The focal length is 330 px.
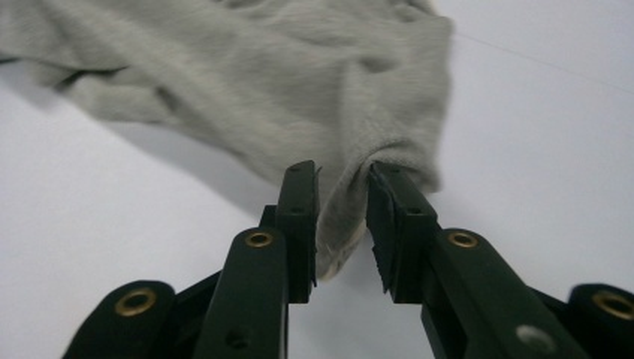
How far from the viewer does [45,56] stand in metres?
0.217

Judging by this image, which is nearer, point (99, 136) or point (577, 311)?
point (577, 311)

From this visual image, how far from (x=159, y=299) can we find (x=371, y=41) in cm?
21.2

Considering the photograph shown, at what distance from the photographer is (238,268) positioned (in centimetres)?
6.2

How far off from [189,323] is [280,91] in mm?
155

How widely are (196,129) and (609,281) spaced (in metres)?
0.237

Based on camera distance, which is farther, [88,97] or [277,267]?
[88,97]

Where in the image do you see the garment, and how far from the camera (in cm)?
(340,225), 13.5 cm

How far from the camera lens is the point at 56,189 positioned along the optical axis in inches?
7.51

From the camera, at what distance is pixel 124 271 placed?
0.167 metres

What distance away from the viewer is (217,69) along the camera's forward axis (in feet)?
0.664

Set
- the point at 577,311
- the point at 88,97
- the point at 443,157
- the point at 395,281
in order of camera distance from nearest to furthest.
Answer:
the point at 577,311 → the point at 395,281 → the point at 443,157 → the point at 88,97

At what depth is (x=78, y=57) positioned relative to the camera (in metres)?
0.221

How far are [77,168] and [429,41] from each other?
0.249m

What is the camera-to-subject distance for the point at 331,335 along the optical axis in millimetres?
150

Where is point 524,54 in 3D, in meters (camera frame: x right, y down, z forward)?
(0.150, -0.090, 0.234)

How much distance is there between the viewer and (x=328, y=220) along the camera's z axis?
0.442 feet

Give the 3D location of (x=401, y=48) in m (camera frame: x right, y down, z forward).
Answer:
(0.060, -0.091, 0.227)
